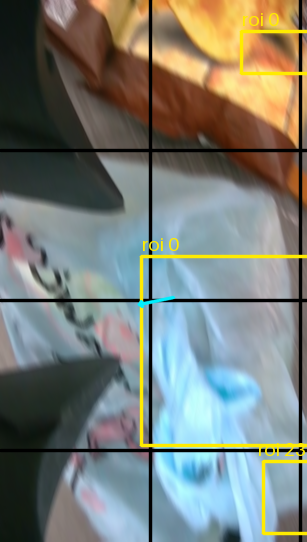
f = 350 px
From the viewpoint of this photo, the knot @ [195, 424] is 18 cm away.
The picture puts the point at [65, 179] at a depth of 11 cm.
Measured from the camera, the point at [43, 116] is 7 cm away.
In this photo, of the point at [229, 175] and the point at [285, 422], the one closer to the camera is the point at [285, 422].
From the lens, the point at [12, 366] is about 31 cm away.
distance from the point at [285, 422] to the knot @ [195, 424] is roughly 8 cm
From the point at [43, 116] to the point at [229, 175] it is 28 cm.
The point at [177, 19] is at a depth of 25 cm.
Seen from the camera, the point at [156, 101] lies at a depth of 27 cm.
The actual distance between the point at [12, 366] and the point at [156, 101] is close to 25 cm.
